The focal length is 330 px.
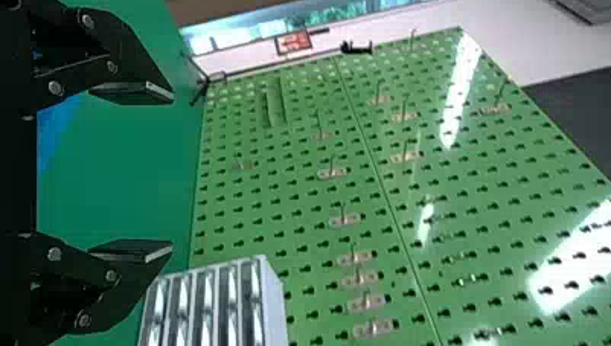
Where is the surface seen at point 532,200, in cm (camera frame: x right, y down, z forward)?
(51.8, 6.3, 73.3)

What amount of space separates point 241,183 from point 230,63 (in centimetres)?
89.3

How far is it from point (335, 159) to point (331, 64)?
0.47m

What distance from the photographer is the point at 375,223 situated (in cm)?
76.8

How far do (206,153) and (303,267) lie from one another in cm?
50.1

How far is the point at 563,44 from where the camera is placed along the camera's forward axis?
123.7 centimetres

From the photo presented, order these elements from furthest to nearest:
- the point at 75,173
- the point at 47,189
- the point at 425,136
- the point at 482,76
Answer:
the point at 482,76
the point at 425,136
the point at 75,173
the point at 47,189

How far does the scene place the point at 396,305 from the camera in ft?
2.12

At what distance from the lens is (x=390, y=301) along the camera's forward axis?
65.4 centimetres

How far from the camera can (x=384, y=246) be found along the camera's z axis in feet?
2.39

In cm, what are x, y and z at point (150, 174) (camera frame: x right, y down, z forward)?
(-33.2, 0.3, 70.9)

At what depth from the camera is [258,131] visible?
3.430 feet

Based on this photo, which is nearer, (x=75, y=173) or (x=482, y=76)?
(x=75, y=173)

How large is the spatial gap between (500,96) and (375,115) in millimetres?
371

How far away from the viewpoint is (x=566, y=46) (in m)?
1.23

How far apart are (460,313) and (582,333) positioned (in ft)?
0.65

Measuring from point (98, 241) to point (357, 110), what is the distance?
768 millimetres

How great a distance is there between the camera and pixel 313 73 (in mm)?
1197

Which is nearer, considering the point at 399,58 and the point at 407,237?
the point at 407,237

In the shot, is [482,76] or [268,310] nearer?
[268,310]

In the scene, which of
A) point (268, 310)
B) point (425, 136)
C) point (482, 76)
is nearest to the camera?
point (268, 310)

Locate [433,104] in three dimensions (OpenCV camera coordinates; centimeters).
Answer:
(38.9, -20.8, 98.7)

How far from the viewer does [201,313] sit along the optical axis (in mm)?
546
